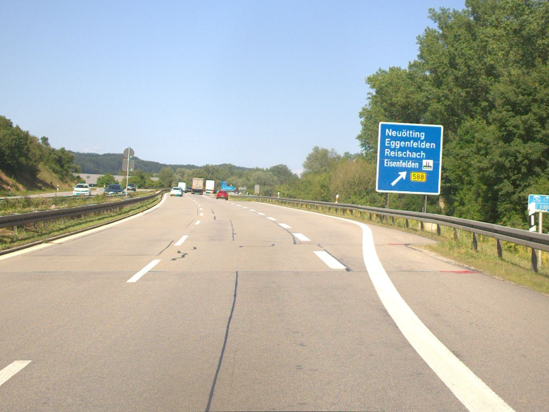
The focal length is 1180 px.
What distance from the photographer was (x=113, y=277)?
19.9 m

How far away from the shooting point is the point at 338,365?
1028 cm

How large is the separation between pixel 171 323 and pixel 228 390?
4.50 metres

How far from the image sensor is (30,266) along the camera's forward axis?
2290cm

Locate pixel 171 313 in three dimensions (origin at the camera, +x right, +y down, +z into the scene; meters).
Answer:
(-1.26, 1.31, 14.42)

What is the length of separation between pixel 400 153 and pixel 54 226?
1151 inches

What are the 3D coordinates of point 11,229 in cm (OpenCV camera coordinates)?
(-746, 67, 3342)

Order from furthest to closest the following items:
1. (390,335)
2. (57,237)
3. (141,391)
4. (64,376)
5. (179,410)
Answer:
(57,237), (390,335), (64,376), (141,391), (179,410)

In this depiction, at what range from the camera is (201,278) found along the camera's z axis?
20.0m

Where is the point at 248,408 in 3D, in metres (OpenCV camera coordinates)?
(-0.18, 1.40, 8.20)

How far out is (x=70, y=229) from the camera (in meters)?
37.7

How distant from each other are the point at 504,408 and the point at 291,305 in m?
7.32

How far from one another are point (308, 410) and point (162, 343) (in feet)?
12.4

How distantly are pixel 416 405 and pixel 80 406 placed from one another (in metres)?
2.40

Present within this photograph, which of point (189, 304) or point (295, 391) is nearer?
point (295, 391)

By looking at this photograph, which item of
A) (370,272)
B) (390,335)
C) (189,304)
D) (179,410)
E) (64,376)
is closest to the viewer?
(179,410)

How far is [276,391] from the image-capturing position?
893cm

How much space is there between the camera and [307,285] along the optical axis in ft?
60.4

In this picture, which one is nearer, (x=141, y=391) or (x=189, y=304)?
(x=141, y=391)

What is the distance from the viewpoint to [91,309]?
14.9 meters

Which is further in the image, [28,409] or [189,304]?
[189,304]

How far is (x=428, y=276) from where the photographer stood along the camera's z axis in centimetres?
2026

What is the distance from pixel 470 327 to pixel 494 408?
16.0 feet
